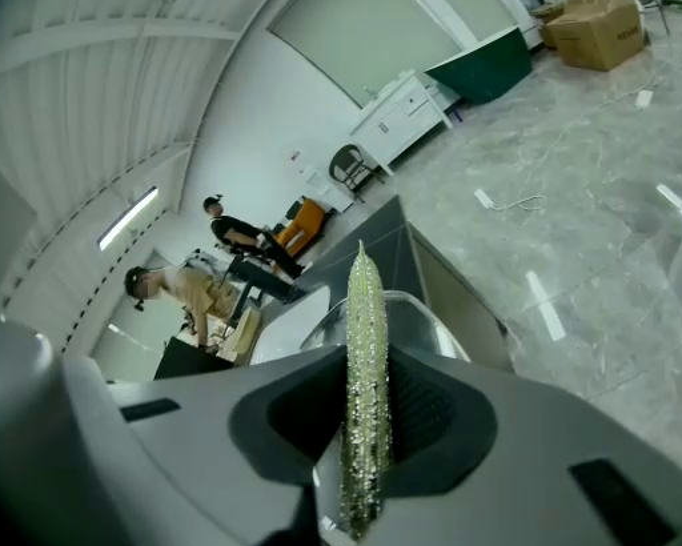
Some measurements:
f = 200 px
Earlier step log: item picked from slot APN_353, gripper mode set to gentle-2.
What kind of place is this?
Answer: A large indoor workspace with a shiny tiled floor
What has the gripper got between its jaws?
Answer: It's holding a long, pale green, bumpy object that tapers to a point and looks like a cucumber or bitter melon.
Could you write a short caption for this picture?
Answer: A robot gripper holds up a bumpy green vegetable-like object while two people work in the background.
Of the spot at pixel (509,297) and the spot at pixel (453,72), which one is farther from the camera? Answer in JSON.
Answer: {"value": "spot at pixel (453,72)"}
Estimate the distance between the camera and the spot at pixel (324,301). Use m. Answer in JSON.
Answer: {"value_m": 0.4}
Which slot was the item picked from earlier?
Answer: Slot APN_353
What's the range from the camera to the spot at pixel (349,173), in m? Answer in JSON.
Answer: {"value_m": 2.6}
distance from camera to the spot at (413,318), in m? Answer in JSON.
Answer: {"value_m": 0.2}
